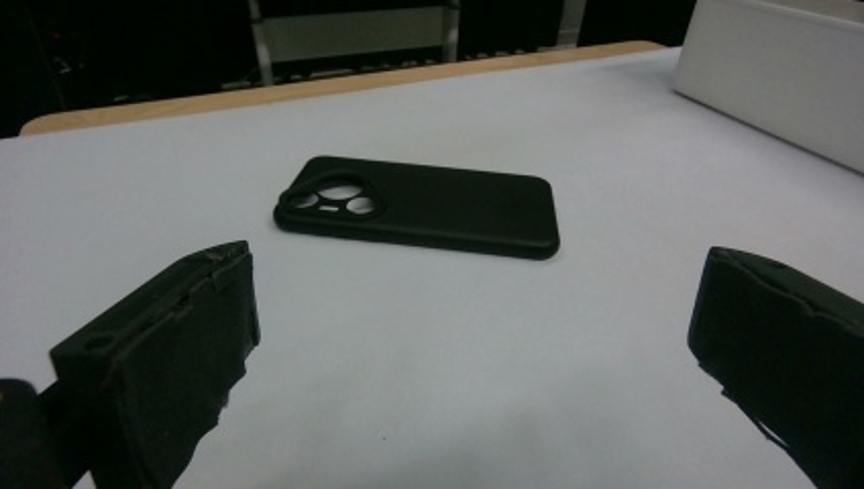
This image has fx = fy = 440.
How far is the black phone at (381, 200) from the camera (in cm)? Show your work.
Actual size ~ 16.1 cm
Edge pixels: (286, 190), (556, 220)
Size in the image = sqrt((556 - 286)**2 + (220 - 190)**2) = 272 px
Distance from the camera = focal length * actual size / size in the image = 440 * 16.1 / 272 = 26.0 cm
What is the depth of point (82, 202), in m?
0.27
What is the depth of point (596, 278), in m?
0.24
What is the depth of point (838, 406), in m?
0.06
